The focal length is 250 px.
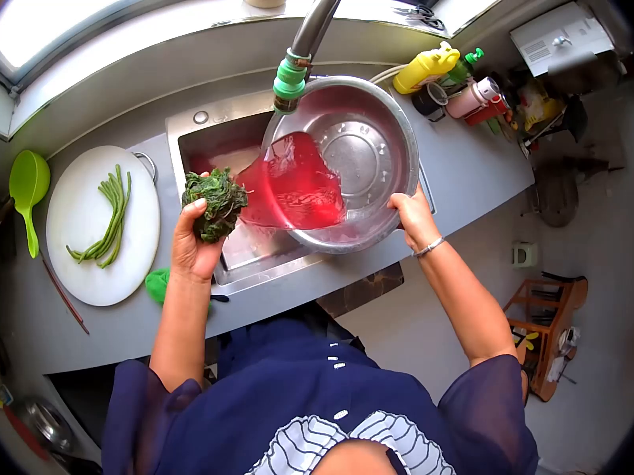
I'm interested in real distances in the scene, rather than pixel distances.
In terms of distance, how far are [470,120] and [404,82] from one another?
0.364 metres

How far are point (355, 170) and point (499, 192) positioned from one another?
2.332ft

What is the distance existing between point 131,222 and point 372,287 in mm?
1363

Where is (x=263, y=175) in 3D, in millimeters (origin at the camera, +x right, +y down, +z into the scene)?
(-124, -144, 544)

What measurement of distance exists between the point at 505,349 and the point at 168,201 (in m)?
0.669

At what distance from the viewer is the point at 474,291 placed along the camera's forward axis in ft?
0.940

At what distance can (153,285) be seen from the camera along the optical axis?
426mm

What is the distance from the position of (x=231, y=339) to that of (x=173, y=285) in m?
0.228

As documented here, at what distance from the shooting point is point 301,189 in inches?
21.35

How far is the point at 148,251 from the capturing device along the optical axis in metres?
0.433

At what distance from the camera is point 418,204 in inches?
14.00

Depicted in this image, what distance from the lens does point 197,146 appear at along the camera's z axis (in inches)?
22.01

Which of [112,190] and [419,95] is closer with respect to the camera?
[112,190]

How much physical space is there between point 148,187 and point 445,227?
0.812m

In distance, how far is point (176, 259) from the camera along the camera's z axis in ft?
0.962

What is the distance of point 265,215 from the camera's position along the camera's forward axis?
0.561m

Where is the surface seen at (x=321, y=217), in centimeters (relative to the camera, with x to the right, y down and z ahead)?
(0.9, -4.4, 54.4)

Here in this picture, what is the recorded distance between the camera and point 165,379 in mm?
253

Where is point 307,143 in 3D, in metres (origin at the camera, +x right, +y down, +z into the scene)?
(-0.022, -0.223, 0.550)
